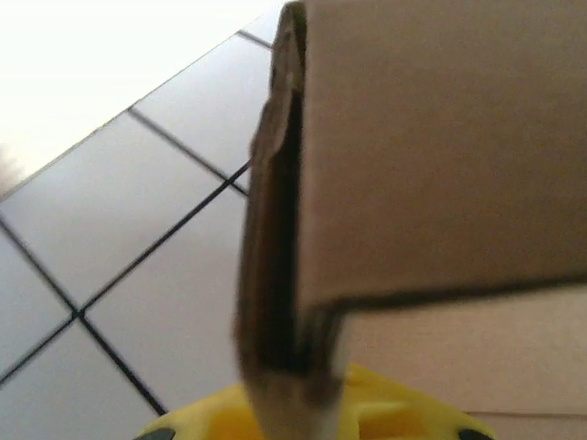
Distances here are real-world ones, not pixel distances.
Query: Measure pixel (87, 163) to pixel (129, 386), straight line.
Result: 139 mm
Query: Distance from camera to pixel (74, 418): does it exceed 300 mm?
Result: no
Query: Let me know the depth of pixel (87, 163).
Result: 251 mm
